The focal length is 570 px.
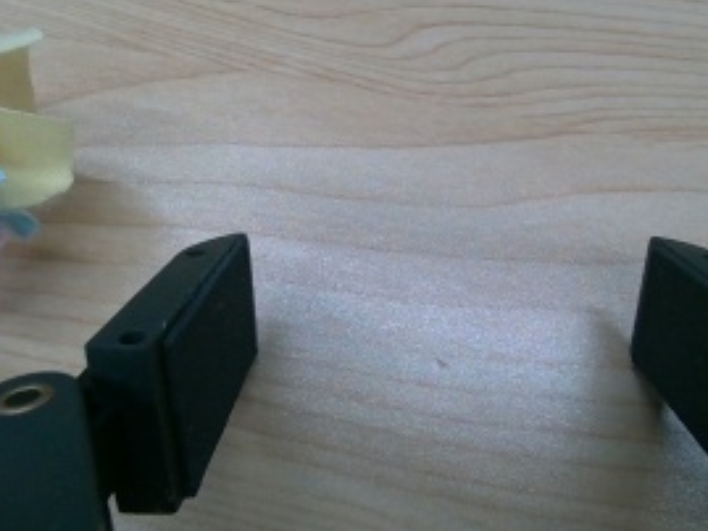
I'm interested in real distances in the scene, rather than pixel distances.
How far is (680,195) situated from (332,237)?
2.83 inches

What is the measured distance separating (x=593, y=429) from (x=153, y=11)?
0.140 m

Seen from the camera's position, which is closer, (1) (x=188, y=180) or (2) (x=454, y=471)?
(2) (x=454, y=471)

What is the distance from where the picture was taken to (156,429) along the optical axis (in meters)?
0.063

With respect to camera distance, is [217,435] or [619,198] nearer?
[217,435]

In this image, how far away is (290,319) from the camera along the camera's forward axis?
0.350 ft

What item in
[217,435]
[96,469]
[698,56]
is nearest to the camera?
[96,469]

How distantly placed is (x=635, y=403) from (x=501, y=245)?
3.7 cm

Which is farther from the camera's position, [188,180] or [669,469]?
[188,180]

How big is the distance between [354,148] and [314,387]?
0.052 metres

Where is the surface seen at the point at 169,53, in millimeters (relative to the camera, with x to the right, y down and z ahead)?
(-44, -51, 140)

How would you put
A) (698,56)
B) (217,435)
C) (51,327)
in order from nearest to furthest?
(217,435) < (51,327) < (698,56)

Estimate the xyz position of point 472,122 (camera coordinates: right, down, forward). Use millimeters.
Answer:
(26, -32, 125)

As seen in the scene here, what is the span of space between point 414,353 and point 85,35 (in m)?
0.114

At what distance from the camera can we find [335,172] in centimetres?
12.1

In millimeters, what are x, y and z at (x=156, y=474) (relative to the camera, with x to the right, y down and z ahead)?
(-21, 23, 64)

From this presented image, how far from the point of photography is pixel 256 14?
145 millimetres

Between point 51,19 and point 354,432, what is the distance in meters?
0.129

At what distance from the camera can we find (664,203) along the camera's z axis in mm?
112

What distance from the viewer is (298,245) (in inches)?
4.47

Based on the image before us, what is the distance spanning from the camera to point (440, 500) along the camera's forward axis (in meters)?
0.091

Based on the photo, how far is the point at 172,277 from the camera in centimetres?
7.5

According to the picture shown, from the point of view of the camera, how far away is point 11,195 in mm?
93
